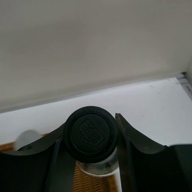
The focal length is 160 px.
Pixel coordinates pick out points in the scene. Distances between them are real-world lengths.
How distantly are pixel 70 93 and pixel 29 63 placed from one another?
0.194 m

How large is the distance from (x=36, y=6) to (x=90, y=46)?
181 millimetres

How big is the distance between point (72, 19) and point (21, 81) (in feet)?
0.965

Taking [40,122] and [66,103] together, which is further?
[66,103]

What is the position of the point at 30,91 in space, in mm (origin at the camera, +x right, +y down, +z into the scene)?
(-251, -16, 614)

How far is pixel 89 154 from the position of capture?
88 mm

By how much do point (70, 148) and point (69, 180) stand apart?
0.081 feet

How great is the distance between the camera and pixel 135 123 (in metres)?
0.514

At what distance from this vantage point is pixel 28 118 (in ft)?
1.936

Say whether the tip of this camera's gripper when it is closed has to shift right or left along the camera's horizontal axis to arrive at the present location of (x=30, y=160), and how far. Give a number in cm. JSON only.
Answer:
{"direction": "left", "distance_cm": 2.1}

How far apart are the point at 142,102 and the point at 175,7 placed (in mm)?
309

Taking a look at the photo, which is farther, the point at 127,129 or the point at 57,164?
the point at 127,129

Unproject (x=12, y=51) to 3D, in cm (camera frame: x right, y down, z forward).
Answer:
(-24.7, -13.3, 47.2)

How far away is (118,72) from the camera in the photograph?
1.980ft

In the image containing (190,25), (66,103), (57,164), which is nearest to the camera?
(57,164)

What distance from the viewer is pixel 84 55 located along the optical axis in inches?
20.56

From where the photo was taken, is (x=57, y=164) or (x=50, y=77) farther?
(x=50, y=77)

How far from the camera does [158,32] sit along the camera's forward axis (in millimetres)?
491

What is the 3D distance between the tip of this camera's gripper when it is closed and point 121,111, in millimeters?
414

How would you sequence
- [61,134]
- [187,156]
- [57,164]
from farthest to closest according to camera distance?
[61,134]
[57,164]
[187,156]

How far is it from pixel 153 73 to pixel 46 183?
0.634m

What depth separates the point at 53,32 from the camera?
1.466 ft

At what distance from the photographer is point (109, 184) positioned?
361 mm

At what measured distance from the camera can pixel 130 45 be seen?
20.20 inches

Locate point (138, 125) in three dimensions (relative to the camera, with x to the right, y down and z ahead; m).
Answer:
(0.138, 0.097, 0.507)

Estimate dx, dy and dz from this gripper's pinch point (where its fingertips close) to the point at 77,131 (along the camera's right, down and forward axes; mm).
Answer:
(-12, 0, -55)

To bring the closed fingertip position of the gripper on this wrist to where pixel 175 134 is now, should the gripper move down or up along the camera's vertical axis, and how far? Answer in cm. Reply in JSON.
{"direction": "down", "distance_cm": 9.9}
